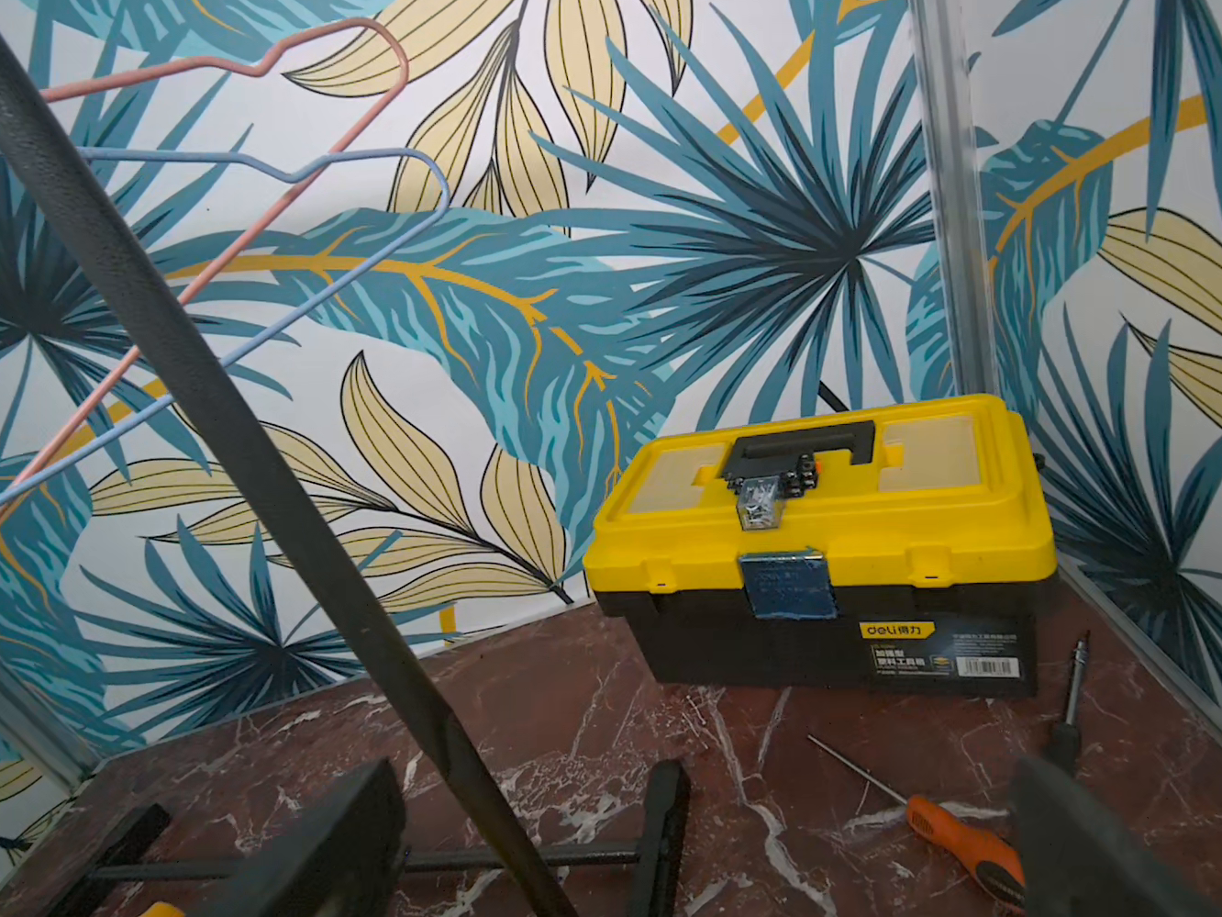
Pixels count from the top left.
<question>Can you tell me which is farther away, the yellow label or the orange-handled screwdriver? Answer in a sentence.</question>
<answer>Of the yellow label and the orange-handled screwdriver, the one with the larger depth is the yellow label.</answer>
<question>How much does the toolbox measure along its longest side? Measure in centimetres. Roughly is fine. Answer in a sentence.</question>
<answer>Taking its longest dimension, the toolbox measures about 34 centimeters.</answer>
<question>distance from camera to the toolbox? Measure in centimetres. Roughly is fine. Answer in a sentence.</question>
<answer>The toolbox appears at a camera distance of 44 centimeters.</answer>
